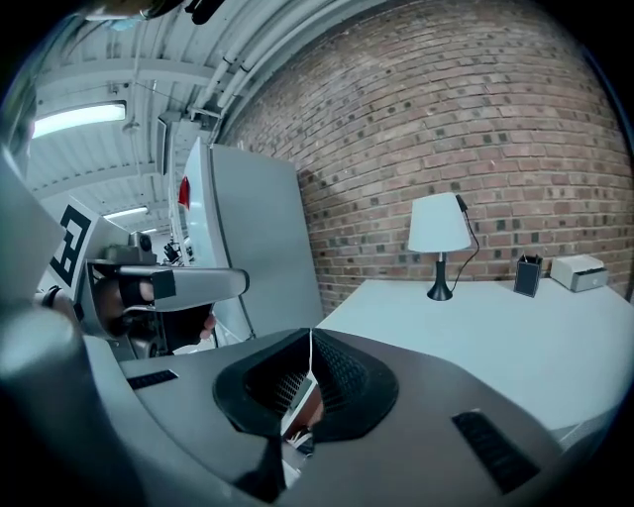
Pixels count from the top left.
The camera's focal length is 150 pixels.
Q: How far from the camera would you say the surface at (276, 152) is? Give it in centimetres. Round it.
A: 98 centimetres
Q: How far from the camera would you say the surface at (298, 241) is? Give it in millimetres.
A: 834 millimetres
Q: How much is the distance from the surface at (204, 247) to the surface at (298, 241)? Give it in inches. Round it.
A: 19 inches
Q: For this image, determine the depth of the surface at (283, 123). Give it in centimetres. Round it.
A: 87 centimetres
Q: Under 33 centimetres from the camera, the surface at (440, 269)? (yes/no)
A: no
